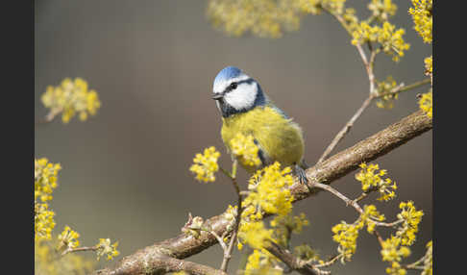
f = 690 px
From the viewpoint of this photo, the blue tit is 427 millimetres away.
In this image, the depth of the point at (289,10) is roughly 415 millimetres.
distance from the point at (286,146) to the blue tit at (258,121) is roughly 24 millimetres
The range from the camera to the point at (248,91) is 433 millimetres.
The distance of the point at (283,152) from the point at (248,91) is about 44 millimetres.
Seen from the camera, the point at (283,152) lies at a depth of 427 millimetres.
